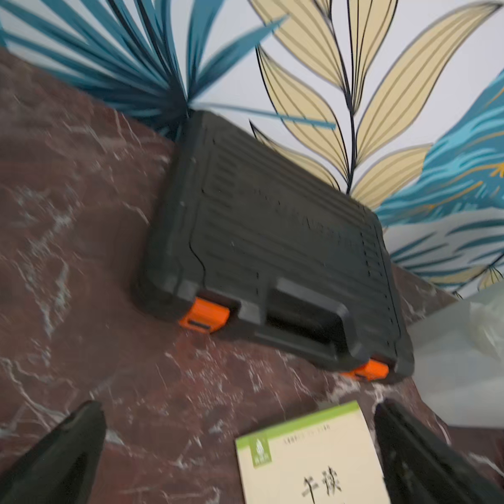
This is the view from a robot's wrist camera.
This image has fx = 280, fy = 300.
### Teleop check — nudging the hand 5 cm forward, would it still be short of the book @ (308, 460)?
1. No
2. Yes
2

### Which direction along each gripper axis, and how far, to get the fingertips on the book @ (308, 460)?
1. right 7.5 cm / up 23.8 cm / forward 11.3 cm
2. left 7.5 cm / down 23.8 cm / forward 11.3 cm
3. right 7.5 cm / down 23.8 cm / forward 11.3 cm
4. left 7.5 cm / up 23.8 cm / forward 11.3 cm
3

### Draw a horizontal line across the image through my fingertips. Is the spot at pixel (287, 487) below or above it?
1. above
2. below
2

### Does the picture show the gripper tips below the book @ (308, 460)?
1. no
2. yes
1

